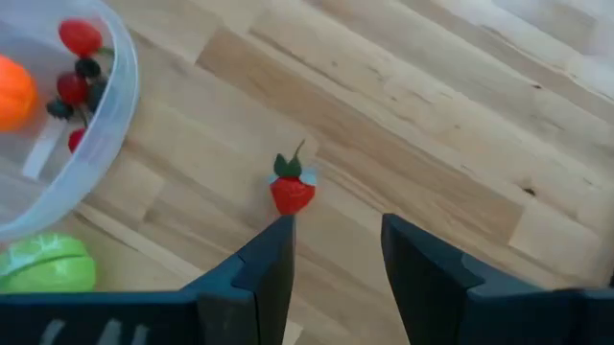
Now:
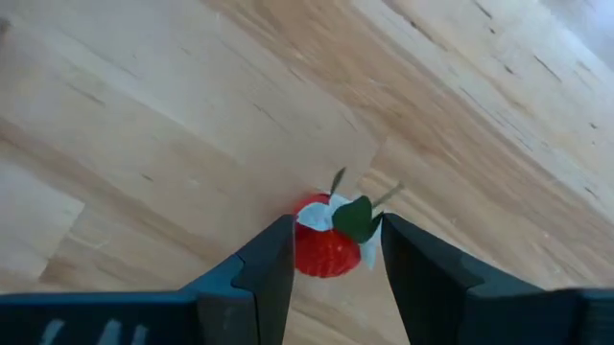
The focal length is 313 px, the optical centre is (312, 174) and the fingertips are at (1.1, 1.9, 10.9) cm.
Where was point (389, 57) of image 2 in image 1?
[321, 98]
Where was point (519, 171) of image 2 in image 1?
[412, 156]
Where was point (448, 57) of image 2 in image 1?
[356, 95]
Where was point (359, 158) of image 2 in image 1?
[308, 151]
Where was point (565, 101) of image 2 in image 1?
[436, 114]
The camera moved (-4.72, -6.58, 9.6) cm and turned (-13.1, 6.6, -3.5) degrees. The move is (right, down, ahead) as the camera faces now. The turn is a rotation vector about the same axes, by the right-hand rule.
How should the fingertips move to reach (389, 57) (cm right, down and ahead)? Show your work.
Match in image 1: (321, 98)
Lens distortion: small
With the camera's turn undone = (321, 98) rotated by (13.1, -6.6, 3.5) degrees = (291, 16)
Disparity in x = 291 - 389 = -98 px
Pixels from centre = 291 - 312 = -21 px
Depth = (focal length * move right - pixels from centre * move ahead) / disparity = (313 * (-4.72) - (-21) * 9.6) / (-98) = (-1477.36 - (-201.6)) / (-98) = -1275.76 / (-98) = 13.0 cm
Right of the camera = (x - centre x) * depth / focal length = (389 - 312) * 13.0 / 313 = 3.2 cm
Down from the camera = (y - centre y) * depth / focal length = (57 - 174) * 13.0 / 313 = -4.9 cm
Offset = (right, down, depth) - fingertips = (3.2, -4.9, 13.0) - (1.1, 1.9, 10.9) = (2.1, -6.8, 2.1) cm
Between the fingers? no
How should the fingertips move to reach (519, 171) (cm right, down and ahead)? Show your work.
Match in image 1: (412, 156)
Lens distortion: small
With the camera's turn undone = (412, 156) rotated by (13.1, -6.6, 3.5) degrees = (379, 89)
Disparity in x = 379 - 519 = -140 px
Pixels from centre = 379 - 312 = 67 px
Depth = (focal length * move right - pixels from centre * move ahead) / disparity = (313 * (-4.72) - 67 * 9.6) / (-140) = (-1477.36 - 643.2) / (-140) = -2120.56 / (-140) = 15.1 cm
Right of the camera = (x - centre x) * depth / focal length = (519 - 312) * 15.1 / 313 = 10.0 cm
Down from the camera = (y - centre y) * depth / focal length = (171 - 174) * 15.1 / 313 = -0.1 cm
Offset = (right, down, depth) - fingertips = (10.0, -0.1, 15.1) - (1.1, 1.9, 10.9) = (8.9, -2.0, 4.2) cm
Between the fingers? no
